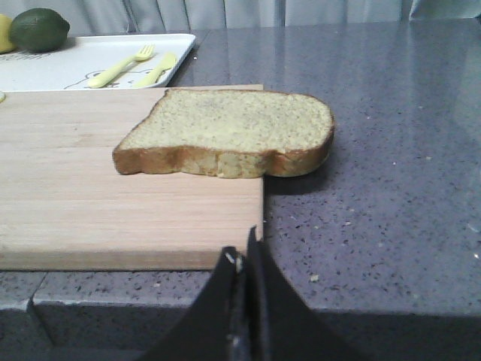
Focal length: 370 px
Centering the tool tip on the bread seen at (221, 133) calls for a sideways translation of 1.6cm left.
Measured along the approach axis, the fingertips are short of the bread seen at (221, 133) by 15.3cm.
